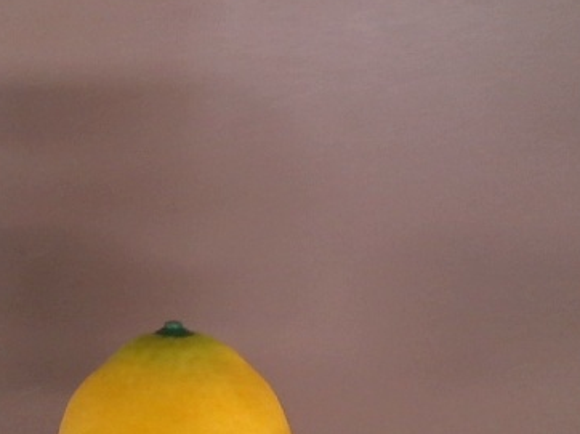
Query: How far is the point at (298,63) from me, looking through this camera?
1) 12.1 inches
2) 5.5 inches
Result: 1
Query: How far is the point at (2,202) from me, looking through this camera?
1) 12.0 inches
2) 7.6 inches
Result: 1
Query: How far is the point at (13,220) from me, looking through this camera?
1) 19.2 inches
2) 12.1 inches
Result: 2
